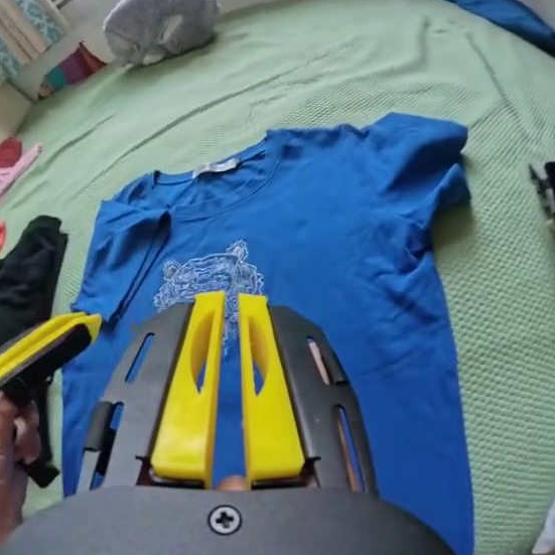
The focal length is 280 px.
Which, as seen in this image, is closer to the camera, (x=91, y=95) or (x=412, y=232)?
(x=412, y=232)

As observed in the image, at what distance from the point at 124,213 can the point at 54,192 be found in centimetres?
29.6

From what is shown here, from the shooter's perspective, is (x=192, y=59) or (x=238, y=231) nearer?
(x=238, y=231)

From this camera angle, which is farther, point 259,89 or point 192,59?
point 192,59

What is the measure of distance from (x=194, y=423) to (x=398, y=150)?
0.974 ft

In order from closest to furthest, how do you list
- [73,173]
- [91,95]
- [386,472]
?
1. [386,472]
2. [73,173]
3. [91,95]

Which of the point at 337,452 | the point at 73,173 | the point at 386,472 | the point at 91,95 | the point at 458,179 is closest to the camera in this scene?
the point at 337,452

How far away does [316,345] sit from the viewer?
0.091 meters

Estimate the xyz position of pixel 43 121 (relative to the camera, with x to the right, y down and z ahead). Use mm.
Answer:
(-854, -632, 746)

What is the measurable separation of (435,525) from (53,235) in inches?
21.53

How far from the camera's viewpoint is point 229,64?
0.528 meters

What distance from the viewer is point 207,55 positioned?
0.597 m

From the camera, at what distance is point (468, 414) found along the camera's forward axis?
17.3 centimetres

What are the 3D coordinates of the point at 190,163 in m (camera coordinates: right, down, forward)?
(-0.114, -0.159, 0.360)

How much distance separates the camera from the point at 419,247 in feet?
0.725

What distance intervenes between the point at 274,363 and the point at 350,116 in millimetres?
359

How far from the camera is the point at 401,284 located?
21.9cm

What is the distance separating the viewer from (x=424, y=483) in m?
0.156

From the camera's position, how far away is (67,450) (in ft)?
0.720

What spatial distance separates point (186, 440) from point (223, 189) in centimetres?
29.6

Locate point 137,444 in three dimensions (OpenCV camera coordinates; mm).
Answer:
(-33, 40, 55)

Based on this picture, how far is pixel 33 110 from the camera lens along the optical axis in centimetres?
84.5

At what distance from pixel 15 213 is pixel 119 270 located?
0.506m
